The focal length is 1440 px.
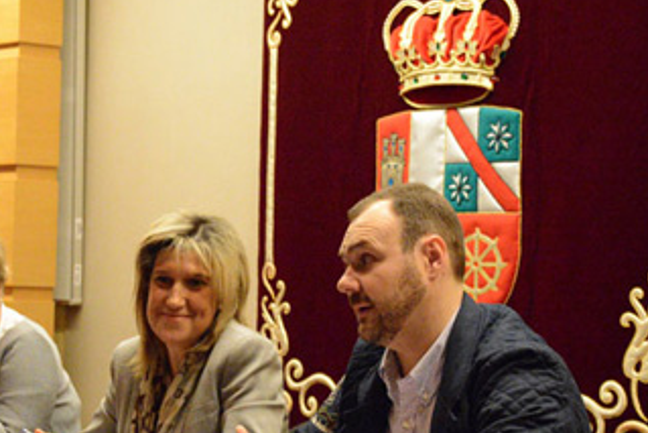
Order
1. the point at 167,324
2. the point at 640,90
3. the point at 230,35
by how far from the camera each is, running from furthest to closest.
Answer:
the point at 230,35, the point at 640,90, the point at 167,324

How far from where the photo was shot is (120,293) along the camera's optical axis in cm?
507

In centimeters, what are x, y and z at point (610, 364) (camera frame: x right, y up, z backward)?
(74, -38, -376)

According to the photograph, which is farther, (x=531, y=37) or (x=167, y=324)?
(x=531, y=37)

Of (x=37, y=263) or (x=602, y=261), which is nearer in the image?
(x=602, y=261)

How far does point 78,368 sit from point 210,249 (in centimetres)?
213

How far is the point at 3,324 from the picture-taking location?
3.70 metres

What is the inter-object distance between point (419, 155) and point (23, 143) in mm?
1644

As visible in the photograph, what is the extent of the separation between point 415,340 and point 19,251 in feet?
8.81

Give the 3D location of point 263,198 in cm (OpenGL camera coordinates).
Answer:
(-19, 6, -454)

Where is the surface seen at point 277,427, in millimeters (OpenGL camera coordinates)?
(-101, -460, -3116)

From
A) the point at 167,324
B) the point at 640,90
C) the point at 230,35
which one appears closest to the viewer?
the point at 167,324

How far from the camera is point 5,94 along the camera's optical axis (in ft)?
16.6

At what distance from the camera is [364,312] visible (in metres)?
2.62

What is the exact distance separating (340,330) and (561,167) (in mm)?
852

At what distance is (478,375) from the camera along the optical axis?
2.47m

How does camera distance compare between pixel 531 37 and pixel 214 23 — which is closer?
pixel 531 37

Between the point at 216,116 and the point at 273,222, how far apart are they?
53cm

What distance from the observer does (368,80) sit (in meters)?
4.28

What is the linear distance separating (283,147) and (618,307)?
1237 mm

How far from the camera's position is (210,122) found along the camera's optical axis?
4.86 meters

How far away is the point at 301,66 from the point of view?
4.47 m

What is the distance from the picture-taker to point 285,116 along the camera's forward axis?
4.51m
